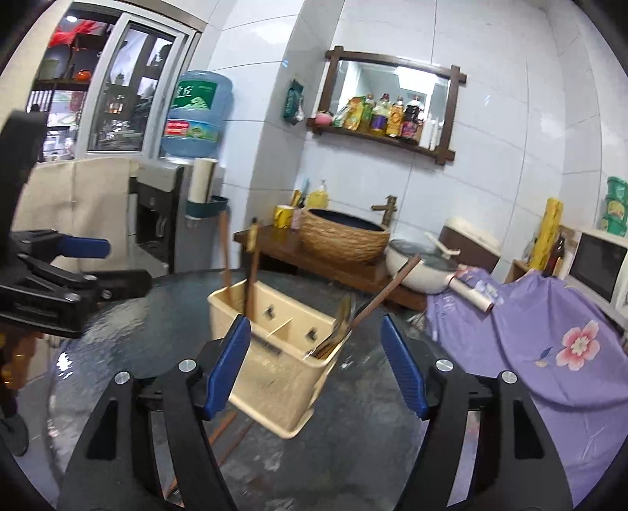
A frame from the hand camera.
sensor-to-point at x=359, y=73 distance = 105 cm
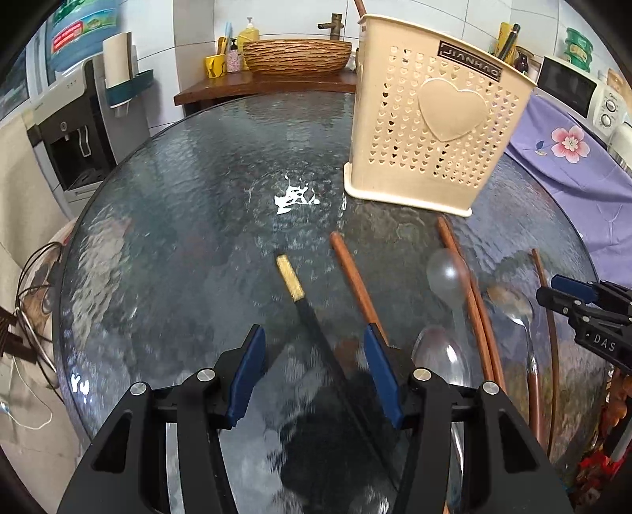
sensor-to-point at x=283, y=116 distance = 35 cm
